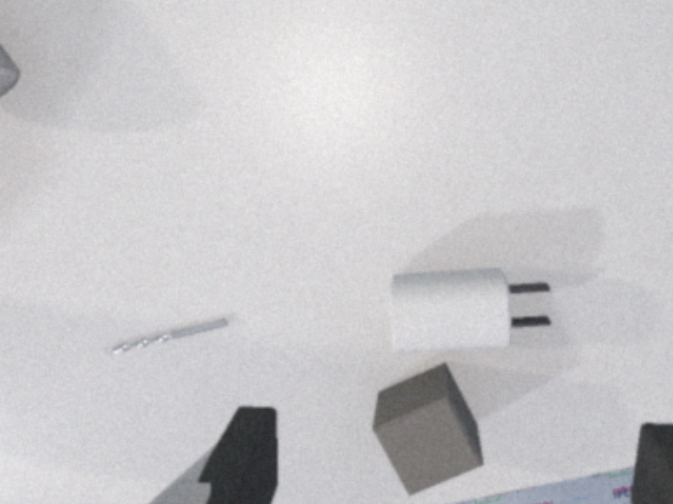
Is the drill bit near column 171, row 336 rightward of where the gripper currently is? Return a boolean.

False

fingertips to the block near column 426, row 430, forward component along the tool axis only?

85 mm

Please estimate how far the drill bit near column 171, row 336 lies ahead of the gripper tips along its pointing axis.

113 mm

